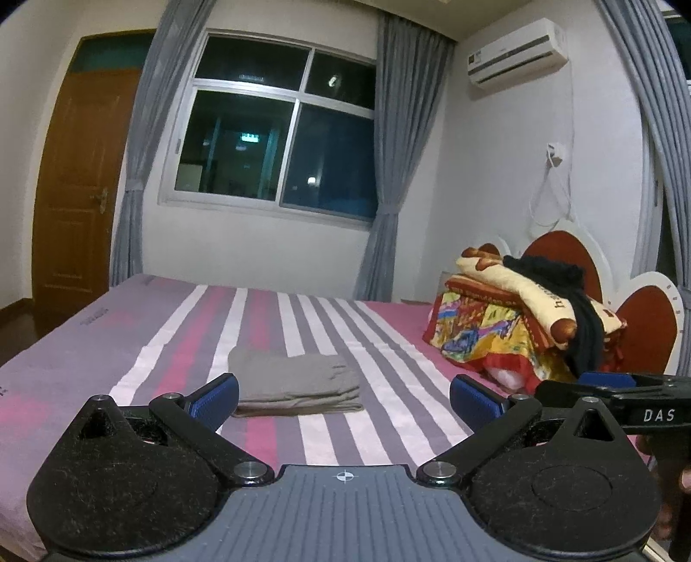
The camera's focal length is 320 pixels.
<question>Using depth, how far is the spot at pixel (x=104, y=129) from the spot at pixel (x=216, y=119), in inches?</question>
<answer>36.2 inches.</answer>
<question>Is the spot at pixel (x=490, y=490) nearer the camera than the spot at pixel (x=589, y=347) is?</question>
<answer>Yes.</answer>
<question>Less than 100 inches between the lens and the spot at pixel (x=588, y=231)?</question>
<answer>Yes.</answer>
